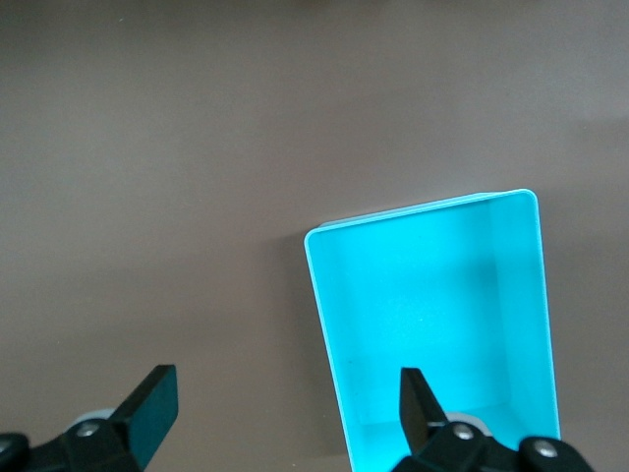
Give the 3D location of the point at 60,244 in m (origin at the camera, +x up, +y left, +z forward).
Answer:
(-0.009, 0.350, 0.515)

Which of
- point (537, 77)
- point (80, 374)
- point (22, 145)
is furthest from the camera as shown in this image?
point (80, 374)

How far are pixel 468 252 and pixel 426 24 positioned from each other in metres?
0.286

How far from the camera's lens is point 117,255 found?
1.687 feet

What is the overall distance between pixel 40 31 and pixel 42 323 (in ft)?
1.266

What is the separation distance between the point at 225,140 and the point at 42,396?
46.6 cm

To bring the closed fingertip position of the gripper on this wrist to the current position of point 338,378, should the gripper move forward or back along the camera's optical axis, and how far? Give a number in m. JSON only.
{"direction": "forward", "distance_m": 0.291}

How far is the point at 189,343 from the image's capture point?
0.532 m

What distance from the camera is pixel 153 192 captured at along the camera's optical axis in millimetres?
497

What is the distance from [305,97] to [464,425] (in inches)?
16.98

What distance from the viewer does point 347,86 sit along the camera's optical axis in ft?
1.526

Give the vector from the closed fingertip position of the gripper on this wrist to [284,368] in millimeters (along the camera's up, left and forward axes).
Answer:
(-124, 35, 369)

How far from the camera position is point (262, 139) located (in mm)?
480

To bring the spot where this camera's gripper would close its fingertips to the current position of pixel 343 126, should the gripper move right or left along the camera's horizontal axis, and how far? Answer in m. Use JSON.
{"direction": "right", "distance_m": 0.044}

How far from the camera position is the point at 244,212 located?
1.632 ft

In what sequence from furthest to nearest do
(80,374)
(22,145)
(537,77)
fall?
(80,374) → (22,145) → (537,77)

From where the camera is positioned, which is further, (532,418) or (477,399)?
(477,399)

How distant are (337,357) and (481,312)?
0.662 ft

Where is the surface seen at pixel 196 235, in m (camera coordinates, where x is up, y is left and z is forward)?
(0.003, 0.161, 0.505)

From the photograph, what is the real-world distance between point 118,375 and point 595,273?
670 mm

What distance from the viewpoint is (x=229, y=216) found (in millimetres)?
499

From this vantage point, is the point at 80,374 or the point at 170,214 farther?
the point at 80,374

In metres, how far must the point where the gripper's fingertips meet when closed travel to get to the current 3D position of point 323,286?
0.310

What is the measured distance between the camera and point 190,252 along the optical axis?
1.671ft

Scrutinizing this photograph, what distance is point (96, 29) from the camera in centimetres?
46.6

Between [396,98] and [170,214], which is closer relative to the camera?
[396,98]

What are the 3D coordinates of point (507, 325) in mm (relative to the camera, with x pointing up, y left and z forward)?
(-116, -250, 496)
